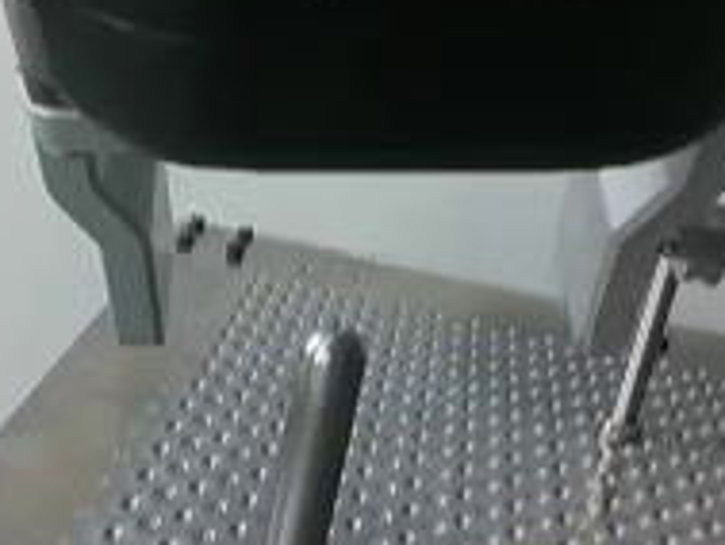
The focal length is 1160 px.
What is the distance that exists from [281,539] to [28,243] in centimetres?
106.9

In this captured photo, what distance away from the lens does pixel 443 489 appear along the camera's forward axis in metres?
0.468

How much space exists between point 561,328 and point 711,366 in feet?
0.263

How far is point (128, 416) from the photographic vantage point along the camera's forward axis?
0.474 m

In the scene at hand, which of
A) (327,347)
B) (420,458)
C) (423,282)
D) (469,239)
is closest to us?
(327,347)

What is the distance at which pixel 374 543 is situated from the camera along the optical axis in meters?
0.427

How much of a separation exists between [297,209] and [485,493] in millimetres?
720

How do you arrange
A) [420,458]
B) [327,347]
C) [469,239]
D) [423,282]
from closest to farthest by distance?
[327,347] < [420,458] < [423,282] < [469,239]

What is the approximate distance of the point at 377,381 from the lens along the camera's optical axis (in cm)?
54.8

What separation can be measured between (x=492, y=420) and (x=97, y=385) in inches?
7.02

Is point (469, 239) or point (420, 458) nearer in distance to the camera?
point (420, 458)

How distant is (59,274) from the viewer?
1.227m

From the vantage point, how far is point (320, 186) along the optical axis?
115.8 centimetres

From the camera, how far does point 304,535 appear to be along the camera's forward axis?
207 mm

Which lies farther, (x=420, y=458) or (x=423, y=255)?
(x=423, y=255)

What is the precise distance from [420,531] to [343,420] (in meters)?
0.248

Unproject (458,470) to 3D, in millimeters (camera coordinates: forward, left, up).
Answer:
(486, -39, -82)

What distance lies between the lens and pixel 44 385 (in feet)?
1.588

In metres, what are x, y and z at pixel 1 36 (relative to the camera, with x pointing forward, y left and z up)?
(1.144, 0.360, 0.236)

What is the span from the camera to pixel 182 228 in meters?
0.684

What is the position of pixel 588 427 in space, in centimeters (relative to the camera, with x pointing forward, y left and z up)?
(54.4, -10.3, -7.1)

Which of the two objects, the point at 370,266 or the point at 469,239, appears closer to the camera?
the point at 370,266

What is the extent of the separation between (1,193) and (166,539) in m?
0.877
